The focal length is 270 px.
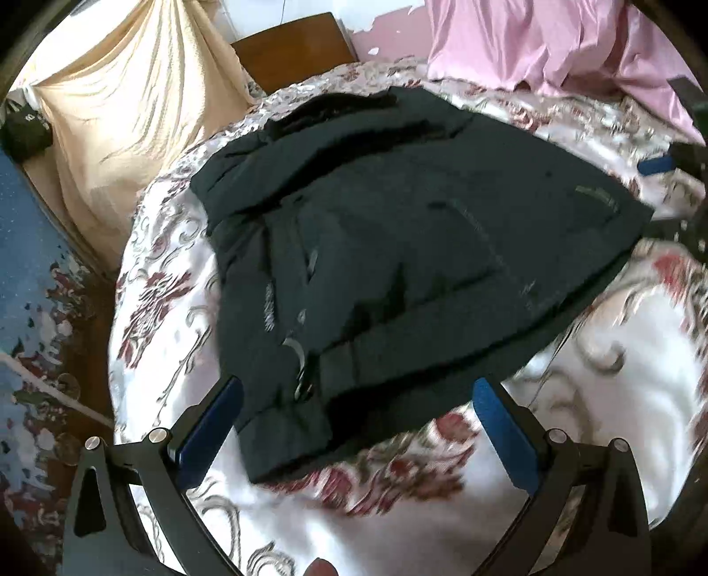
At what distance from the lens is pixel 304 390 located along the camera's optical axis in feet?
0.477

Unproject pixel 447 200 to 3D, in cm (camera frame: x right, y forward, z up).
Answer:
(8.5, 22.9, 9.0)

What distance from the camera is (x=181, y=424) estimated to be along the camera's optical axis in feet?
0.217

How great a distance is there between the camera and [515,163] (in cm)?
22.8

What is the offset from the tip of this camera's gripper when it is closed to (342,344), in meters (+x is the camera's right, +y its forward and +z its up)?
(-0.007, 0.028, 0.007)

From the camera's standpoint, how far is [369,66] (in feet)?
3.229

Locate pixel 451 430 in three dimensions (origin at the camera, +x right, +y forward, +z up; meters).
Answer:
(0.055, 0.133, -0.075)

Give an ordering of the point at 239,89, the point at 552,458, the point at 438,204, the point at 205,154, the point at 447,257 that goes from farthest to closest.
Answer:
the point at 239,89, the point at 205,154, the point at 438,204, the point at 447,257, the point at 552,458

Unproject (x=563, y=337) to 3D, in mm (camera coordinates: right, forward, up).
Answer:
(139, 140, -27)

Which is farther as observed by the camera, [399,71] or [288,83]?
[288,83]

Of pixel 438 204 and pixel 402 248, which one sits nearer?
pixel 402 248

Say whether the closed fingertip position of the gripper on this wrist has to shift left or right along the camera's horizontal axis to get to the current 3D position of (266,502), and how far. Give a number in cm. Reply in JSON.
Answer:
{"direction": "left", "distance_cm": 4.9}

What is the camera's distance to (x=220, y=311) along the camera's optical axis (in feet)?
0.745

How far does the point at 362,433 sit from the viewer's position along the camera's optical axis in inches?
5.49

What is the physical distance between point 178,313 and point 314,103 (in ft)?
1.309

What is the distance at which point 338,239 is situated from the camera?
20.2cm

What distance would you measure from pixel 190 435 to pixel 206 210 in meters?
0.389

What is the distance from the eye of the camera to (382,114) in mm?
356

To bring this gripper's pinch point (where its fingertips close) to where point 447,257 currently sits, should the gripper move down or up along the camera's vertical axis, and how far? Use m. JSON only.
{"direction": "up", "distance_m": 0.061}

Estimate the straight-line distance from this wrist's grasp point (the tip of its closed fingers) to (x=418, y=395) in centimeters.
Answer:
4.7

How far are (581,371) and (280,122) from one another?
509mm

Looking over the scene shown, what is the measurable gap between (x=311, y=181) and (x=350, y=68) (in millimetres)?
1508

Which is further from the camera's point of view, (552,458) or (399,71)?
(399,71)

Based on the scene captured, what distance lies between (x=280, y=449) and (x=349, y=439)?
39 mm

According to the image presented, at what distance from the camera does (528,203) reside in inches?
7.23

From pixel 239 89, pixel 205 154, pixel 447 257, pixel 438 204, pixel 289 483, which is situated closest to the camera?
pixel 289 483

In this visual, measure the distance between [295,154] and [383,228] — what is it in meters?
0.213
